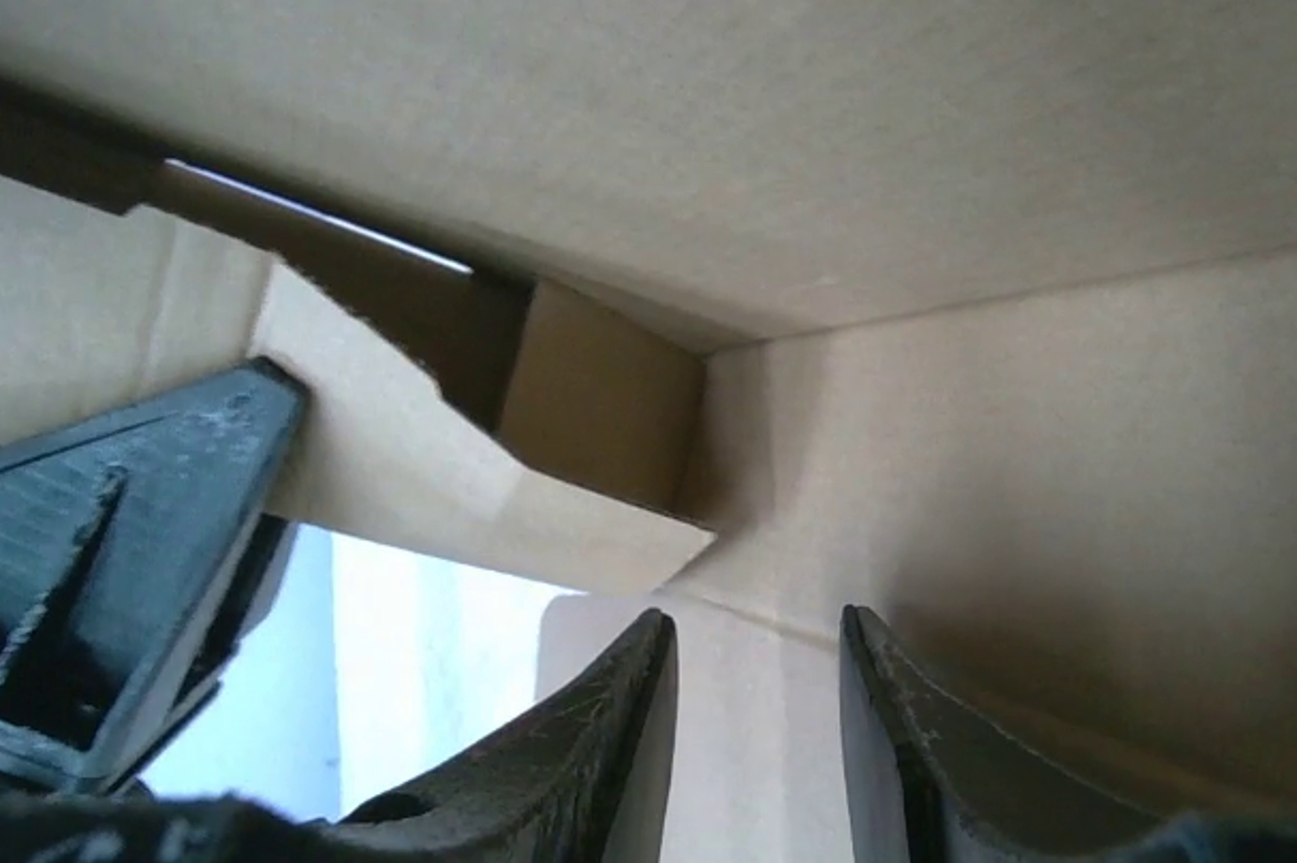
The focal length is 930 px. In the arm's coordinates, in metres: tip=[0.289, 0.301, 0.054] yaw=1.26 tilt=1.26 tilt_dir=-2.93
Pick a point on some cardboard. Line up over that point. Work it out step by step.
Cardboard: at (63, 308)
Going straight down, the gripper lands at: (917, 620)
Gap right in the image ≈ -0.068 m
Gap up in the image ≈ 0.053 m
Image right, in the arm's axes = (cos(yaw), sin(yaw)) = (cos(1.26), sin(1.26)) = (0.306, 0.952)
Image up, in the arm's axes = (-sin(yaw), cos(yaw)) = (-0.952, 0.306)
Move = gap right * image right + gap up * image up = -0.068 * (0.306, 0.952) + 0.053 * (-0.952, 0.306) = (-0.071, -0.049) m
Target = tip + move = (0.289, 0.301) + (-0.071, -0.049) = (0.218, 0.252) m
Distance to move = sqrt((-0.071)^2 + (-0.049)^2) = 0.086 m
Lined up before moving (within 0.02 m)? 0.086 >= 0.02, so no
